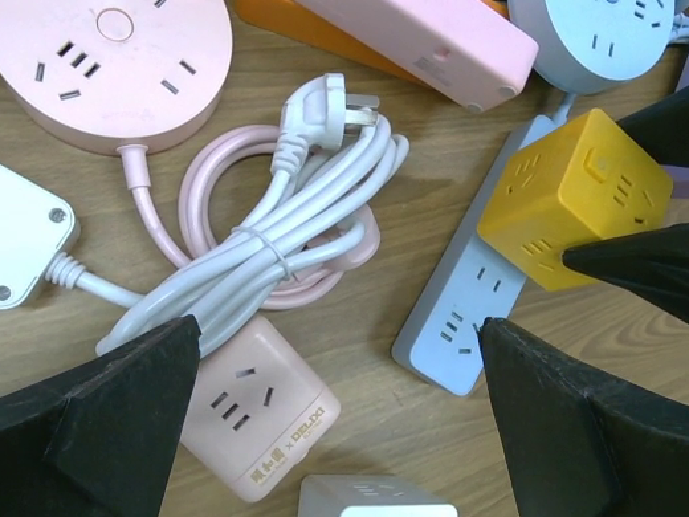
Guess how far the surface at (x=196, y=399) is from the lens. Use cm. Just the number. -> 19.8
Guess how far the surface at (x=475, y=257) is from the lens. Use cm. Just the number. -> 28.5
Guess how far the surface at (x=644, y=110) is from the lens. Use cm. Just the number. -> 23.6
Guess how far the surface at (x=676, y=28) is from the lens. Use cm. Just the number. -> 37.3
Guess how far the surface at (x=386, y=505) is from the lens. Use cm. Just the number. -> 22.2
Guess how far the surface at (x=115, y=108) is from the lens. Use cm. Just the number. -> 22.3
